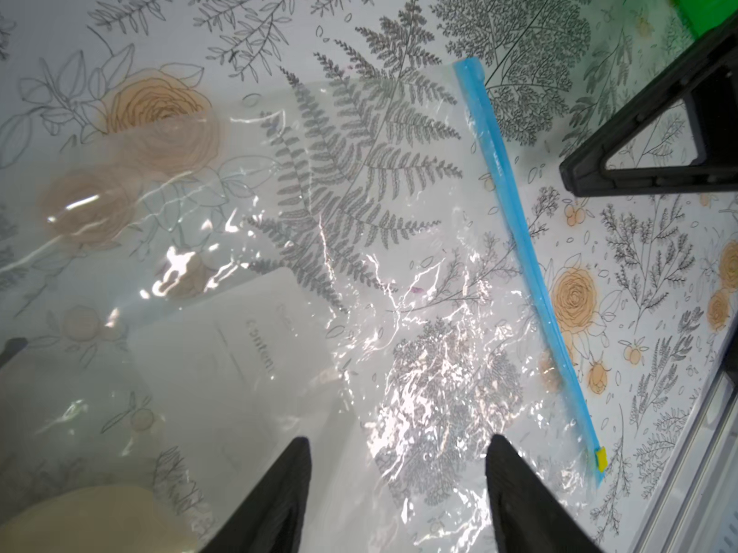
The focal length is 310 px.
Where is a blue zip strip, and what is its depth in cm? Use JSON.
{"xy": [470, 73], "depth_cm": 17.5}
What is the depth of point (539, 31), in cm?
19.1
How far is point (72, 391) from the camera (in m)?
0.12
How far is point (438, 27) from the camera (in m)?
0.17
